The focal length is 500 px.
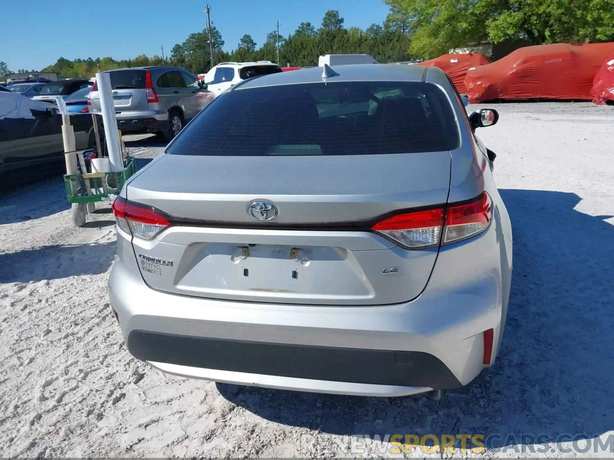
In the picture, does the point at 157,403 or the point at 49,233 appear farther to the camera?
the point at 49,233

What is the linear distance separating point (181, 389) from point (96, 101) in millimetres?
10060

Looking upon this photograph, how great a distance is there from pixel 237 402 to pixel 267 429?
0.29 metres

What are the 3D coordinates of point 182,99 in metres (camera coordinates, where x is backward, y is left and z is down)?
(-11.89, 2.95, -3.09)

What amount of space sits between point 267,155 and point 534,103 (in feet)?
70.0

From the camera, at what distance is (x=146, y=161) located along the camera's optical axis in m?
9.49

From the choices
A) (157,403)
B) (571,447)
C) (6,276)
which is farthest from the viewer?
(6,276)

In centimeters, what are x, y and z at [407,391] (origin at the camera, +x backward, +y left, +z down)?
(-206, -41, 66)

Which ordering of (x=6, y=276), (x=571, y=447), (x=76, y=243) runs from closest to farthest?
(x=571, y=447)
(x=6, y=276)
(x=76, y=243)

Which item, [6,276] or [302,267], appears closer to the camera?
[302,267]

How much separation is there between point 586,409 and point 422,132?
1.61 metres

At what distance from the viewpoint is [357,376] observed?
206cm

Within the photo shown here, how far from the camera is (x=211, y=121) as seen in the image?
9.61ft

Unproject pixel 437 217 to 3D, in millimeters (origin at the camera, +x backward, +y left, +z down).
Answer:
(-1942, -507, -48)

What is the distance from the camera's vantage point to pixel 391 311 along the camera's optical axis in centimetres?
197

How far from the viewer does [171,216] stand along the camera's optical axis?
213 cm

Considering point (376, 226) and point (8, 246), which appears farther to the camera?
point (8, 246)

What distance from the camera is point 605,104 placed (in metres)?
19.0

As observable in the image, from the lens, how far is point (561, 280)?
12.7ft

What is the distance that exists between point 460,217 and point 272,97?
1531 mm

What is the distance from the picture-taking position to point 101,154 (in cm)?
745

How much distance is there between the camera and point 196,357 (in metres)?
2.23

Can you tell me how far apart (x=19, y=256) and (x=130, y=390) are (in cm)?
288
